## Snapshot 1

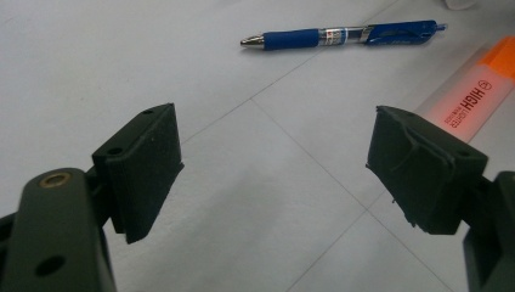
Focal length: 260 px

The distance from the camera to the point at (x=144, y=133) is 8.1 cm.
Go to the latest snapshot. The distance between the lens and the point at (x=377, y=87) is 17.1 cm.
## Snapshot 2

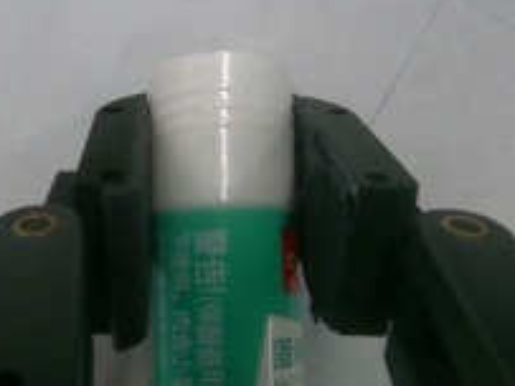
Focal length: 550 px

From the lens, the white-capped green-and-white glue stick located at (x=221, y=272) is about 8.4 cm away.
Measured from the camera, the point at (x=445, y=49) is 12.9 cm away.
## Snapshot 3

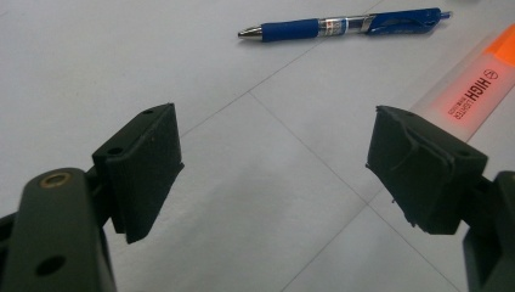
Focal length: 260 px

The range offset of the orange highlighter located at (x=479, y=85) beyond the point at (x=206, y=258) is 2.4 cm.
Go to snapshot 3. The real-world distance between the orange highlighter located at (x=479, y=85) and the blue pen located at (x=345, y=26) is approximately 8.6 cm.
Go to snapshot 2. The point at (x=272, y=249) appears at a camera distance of 8.7 cm.
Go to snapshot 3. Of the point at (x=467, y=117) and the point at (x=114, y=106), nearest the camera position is the point at (x=467, y=117).
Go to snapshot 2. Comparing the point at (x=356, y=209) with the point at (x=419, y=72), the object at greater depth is the point at (x=419, y=72).
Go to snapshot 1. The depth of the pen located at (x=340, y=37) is 18.3 cm.
